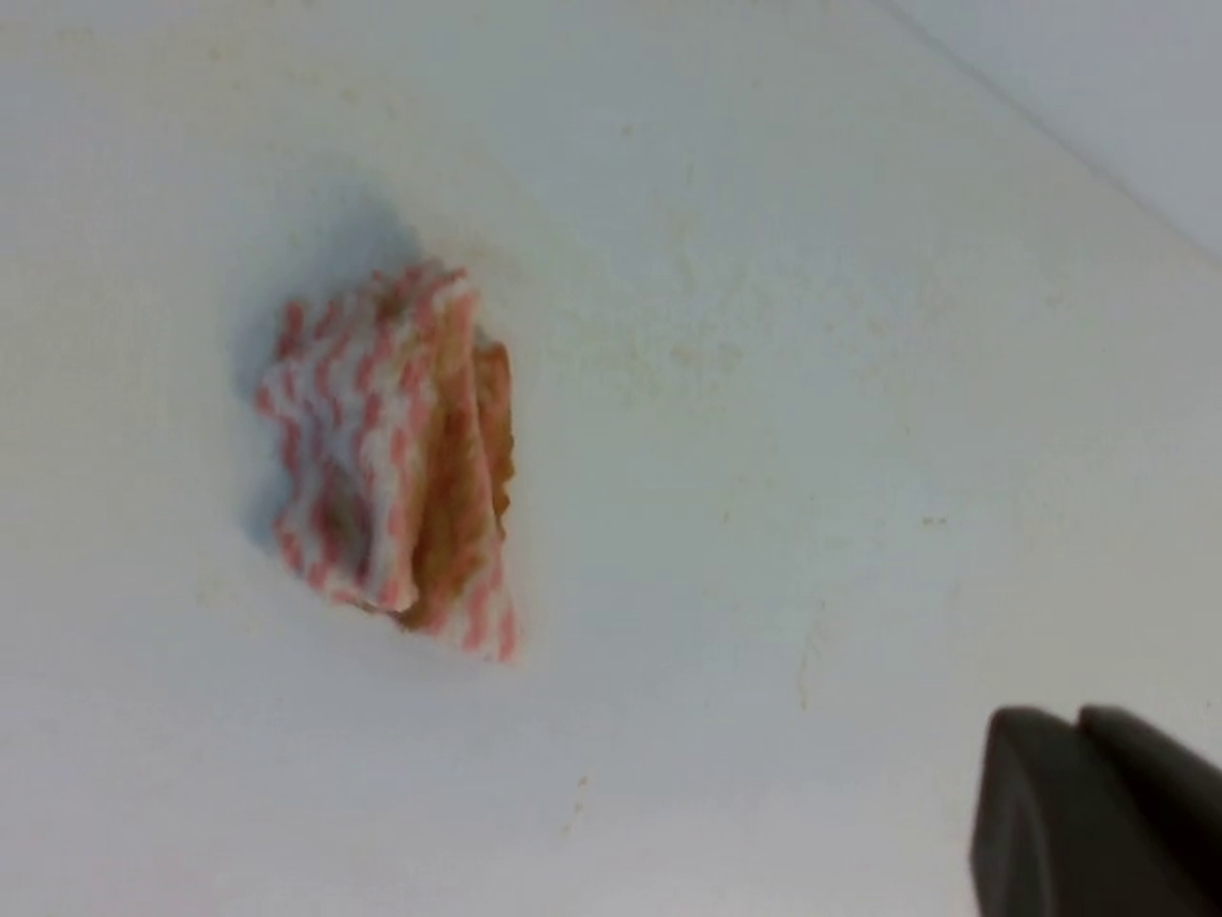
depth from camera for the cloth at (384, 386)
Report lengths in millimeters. 335 millimeters
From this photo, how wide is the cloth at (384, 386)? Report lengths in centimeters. 7.0 centimeters
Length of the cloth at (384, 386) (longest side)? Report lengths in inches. 4.2 inches
